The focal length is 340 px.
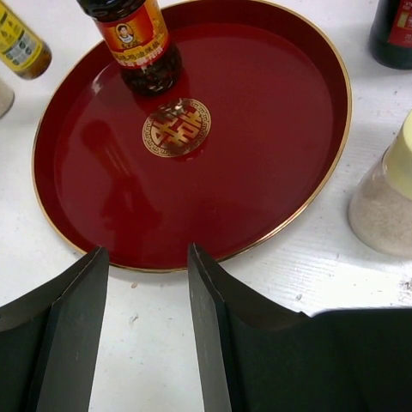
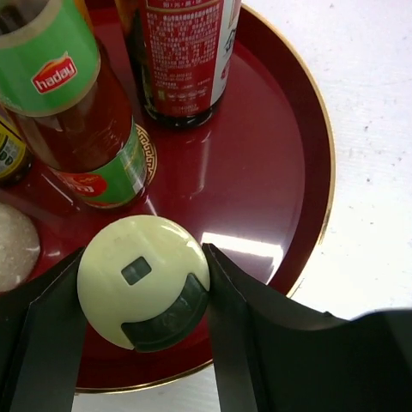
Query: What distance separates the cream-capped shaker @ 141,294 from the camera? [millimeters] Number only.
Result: 120
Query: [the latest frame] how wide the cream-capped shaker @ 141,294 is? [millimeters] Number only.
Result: 47
